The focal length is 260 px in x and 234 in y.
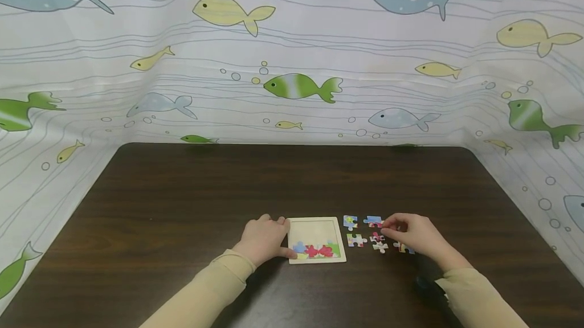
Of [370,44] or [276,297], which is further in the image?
[370,44]

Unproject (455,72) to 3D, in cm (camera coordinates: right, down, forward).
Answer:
(34.1, -21.3, 55.0)

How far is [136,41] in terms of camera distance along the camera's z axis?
0.47 metres

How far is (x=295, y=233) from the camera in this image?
1.811 feet

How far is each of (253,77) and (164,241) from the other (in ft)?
1.37

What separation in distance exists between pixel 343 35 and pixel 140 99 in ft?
1.54

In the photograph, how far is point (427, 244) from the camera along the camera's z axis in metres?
0.45

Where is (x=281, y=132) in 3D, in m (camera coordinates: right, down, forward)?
(-0.028, -0.094, 0.704)

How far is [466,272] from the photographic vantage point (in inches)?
15.89

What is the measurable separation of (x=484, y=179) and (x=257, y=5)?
70.9 centimetres

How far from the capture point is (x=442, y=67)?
549 millimetres

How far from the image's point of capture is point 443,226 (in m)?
0.59

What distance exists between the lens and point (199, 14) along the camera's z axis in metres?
0.47

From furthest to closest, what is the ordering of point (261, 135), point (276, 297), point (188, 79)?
point (261, 135), point (188, 79), point (276, 297)

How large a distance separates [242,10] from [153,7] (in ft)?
0.48

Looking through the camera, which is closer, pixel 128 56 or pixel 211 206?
pixel 128 56

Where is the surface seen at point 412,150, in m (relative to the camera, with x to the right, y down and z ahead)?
(0.364, -0.047, 0.799)

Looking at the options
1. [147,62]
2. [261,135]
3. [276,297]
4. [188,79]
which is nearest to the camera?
[276,297]

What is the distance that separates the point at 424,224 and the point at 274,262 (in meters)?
0.29

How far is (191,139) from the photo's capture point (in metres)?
0.73

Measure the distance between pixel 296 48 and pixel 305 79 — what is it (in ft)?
0.25

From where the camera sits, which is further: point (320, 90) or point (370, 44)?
point (320, 90)

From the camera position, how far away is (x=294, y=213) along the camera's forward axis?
585mm
